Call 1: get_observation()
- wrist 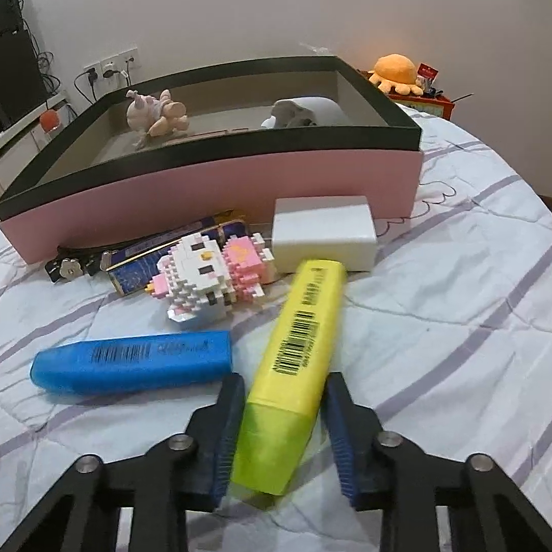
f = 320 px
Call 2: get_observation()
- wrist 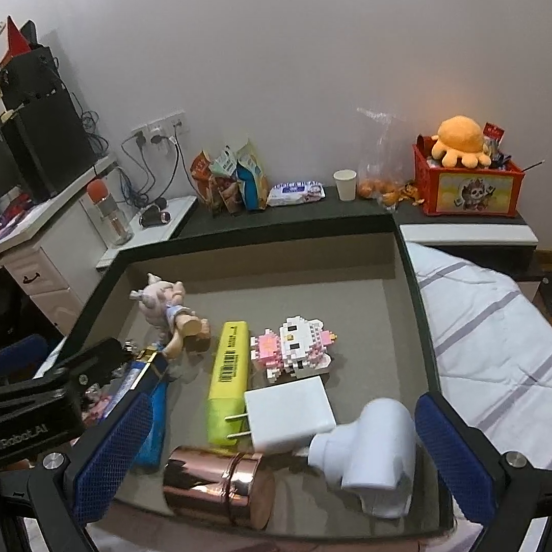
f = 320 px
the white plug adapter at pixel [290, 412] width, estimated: 49 mm
